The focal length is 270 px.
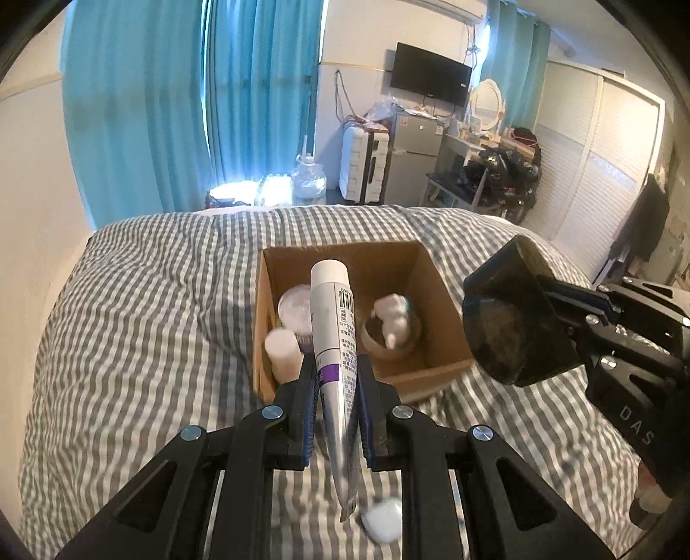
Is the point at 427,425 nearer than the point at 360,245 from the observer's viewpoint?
Yes

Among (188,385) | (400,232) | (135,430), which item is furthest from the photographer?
(400,232)

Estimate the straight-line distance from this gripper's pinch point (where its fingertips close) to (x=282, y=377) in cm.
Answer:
13.9

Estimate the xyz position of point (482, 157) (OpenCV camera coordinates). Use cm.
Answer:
(83.4, -77.8, 118.2)

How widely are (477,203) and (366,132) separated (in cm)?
87.6

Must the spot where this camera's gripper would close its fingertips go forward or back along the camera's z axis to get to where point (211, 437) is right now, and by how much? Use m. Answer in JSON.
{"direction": "back", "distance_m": 0.064}

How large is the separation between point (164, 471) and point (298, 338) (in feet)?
0.74

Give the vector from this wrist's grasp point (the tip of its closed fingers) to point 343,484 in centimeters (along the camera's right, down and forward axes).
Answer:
(0.3, 3.1, -5.6)

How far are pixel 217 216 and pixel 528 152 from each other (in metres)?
2.55

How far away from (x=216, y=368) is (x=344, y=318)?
243mm

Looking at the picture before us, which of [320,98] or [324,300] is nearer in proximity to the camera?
[324,300]

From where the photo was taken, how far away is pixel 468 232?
0.47 m

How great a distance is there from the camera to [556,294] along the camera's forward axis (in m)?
0.10

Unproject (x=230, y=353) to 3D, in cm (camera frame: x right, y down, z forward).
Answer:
(-13.4, 7.5, 31.8)

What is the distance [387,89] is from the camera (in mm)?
1651

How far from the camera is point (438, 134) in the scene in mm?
1650

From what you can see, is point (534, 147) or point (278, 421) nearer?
point (278, 421)

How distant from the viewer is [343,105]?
5.711ft

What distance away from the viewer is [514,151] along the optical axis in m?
1.07

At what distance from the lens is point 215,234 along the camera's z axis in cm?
49.7

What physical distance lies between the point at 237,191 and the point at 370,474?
216.3 cm

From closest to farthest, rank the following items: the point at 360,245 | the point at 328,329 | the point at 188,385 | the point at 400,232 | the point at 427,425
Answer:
the point at 427,425 < the point at 328,329 < the point at 188,385 < the point at 360,245 < the point at 400,232

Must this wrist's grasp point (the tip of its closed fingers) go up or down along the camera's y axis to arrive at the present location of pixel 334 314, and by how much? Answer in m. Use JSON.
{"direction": "up", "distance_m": 0.026}

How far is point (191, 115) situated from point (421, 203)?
179.0 centimetres

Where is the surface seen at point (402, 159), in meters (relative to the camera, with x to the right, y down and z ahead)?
(0.505, -1.011, 1.760)

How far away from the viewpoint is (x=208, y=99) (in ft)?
4.90

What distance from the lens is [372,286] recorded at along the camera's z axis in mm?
395
